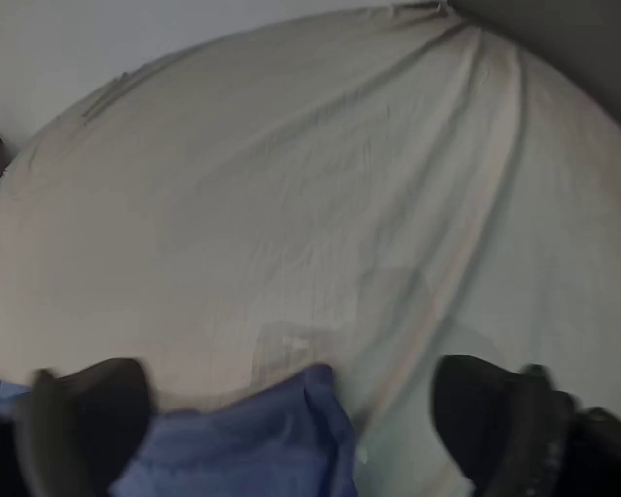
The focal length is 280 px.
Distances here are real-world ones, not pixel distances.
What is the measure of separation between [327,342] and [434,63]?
1.572 feet

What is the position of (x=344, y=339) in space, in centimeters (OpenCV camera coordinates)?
(2.5, 6.5, 19.2)

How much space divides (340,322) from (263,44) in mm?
698

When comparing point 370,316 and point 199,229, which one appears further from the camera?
point 199,229

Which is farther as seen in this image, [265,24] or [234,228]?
[265,24]

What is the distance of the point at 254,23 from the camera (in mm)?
707

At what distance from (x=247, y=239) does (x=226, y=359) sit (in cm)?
11.1

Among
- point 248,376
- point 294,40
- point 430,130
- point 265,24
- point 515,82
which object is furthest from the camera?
point 265,24

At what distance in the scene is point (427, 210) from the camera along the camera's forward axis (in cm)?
23.5

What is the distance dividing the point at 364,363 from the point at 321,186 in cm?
17.0

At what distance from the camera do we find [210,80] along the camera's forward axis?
495 millimetres

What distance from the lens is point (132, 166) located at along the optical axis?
0.37 metres

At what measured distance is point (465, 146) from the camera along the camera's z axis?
268mm

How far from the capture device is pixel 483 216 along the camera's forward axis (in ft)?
0.72

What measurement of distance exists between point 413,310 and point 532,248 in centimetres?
12.8

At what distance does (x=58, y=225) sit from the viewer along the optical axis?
1.125ft

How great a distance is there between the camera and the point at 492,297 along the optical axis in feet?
0.60

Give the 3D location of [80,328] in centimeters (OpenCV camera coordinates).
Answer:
(-25.6, 9.6, 23.2)

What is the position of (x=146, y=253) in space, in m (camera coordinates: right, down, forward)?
(-0.180, 0.008, 0.269)

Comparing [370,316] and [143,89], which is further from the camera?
[143,89]

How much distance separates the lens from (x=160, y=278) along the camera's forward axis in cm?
24.8

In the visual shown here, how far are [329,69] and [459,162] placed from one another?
0.995ft

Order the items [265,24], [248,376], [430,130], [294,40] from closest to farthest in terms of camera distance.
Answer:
1. [248,376]
2. [430,130]
3. [294,40]
4. [265,24]
